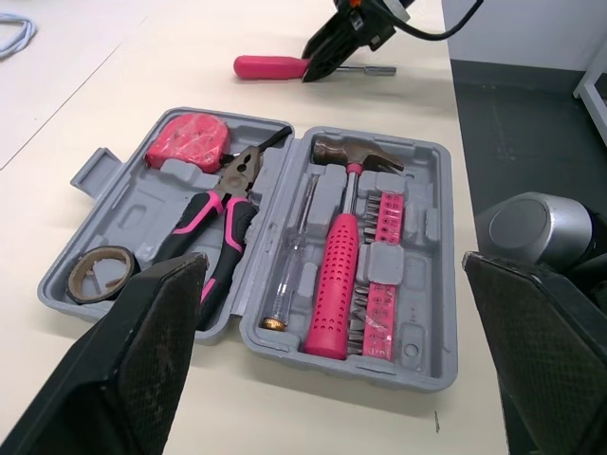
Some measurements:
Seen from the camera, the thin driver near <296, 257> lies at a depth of 247 millimeters.
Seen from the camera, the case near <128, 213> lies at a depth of 272 millimeters.
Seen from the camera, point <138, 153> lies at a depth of 297 millimeters.
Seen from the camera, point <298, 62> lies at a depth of 385 millimeters.
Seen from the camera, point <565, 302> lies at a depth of 67 millimeters.
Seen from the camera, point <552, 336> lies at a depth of 67 millimeters.
